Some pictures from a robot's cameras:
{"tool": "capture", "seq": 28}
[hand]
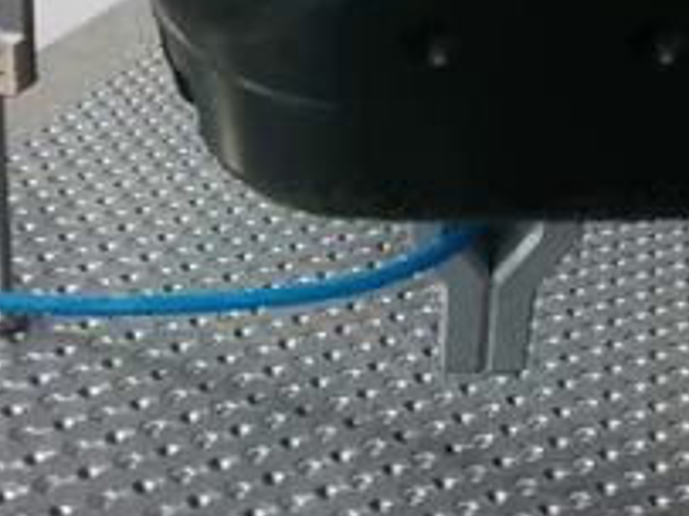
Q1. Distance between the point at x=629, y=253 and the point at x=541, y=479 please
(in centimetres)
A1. ~20.4 cm.

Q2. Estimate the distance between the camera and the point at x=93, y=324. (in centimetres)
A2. ~43.8 cm.

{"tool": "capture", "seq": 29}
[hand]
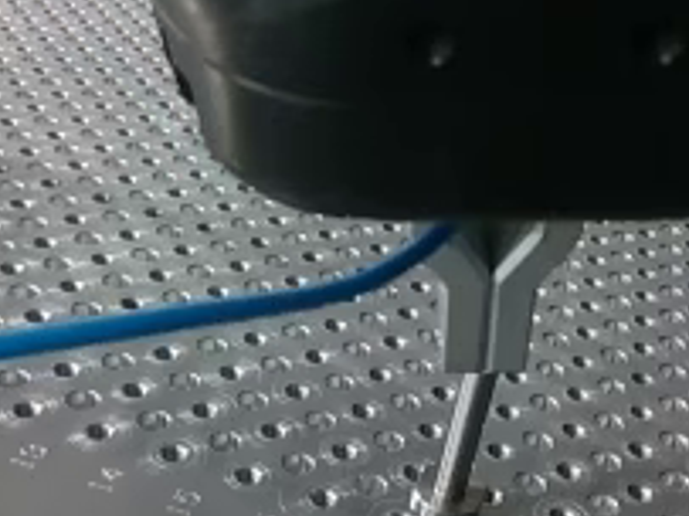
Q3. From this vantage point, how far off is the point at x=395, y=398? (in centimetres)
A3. ~30.2 cm.

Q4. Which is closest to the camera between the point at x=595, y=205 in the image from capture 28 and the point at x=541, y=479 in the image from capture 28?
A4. The point at x=595, y=205 in the image from capture 28.

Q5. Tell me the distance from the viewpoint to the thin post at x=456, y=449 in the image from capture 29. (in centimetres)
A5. ~24.7 cm.

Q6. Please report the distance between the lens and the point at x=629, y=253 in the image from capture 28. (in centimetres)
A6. ~55.3 cm.

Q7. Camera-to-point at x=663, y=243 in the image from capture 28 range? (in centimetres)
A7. ~56.9 cm.

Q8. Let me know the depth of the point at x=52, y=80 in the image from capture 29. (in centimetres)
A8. ~47.6 cm.

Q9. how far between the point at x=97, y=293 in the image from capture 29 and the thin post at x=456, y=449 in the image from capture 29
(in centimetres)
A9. ~13.4 cm.

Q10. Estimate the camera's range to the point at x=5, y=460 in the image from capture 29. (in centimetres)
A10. ~25.2 cm.

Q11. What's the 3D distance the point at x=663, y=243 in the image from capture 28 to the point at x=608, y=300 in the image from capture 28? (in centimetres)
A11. ~8.3 cm.

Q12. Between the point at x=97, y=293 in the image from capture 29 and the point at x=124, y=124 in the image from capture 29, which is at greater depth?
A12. The point at x=124, y=124 in the image from capture 29.

